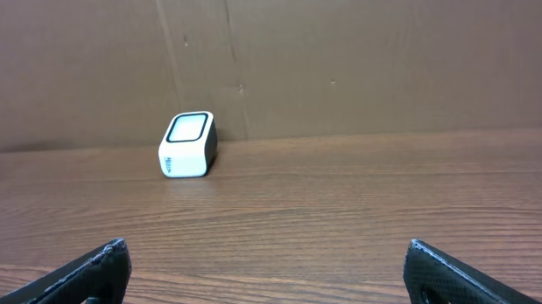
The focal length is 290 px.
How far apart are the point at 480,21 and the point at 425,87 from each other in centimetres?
13.2

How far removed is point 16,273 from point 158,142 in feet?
1.31

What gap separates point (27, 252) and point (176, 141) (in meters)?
0.27

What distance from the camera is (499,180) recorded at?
1.358 feet

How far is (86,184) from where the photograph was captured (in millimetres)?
549

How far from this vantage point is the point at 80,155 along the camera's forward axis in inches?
27.50

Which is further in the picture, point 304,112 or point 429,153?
point 304,112

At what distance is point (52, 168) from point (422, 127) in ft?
2.70

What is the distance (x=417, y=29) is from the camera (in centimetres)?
50.8

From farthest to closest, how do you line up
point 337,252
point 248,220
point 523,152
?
point 523,152 > point 248,220 > point 337,252

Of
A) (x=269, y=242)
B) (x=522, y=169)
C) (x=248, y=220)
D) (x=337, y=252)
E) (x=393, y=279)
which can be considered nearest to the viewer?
(x=393, y=279)

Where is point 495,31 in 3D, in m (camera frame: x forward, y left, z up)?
(0.491, -0.386, 0.207)

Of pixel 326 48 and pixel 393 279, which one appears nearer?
pixel 393 279

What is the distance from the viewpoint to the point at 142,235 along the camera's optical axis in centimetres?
39.3

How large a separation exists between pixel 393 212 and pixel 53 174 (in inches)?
27.02

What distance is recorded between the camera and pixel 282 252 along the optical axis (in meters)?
0.34

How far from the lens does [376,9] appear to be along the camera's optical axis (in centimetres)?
50.4

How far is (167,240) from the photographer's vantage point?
0.38 metres

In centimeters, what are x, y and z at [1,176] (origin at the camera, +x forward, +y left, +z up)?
(63.3, 61.9, -5.7)

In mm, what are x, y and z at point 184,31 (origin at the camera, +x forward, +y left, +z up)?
(577, 178, 249)

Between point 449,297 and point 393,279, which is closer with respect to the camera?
point 449,297

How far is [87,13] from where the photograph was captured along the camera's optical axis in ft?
1.95

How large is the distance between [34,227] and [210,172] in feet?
0.95
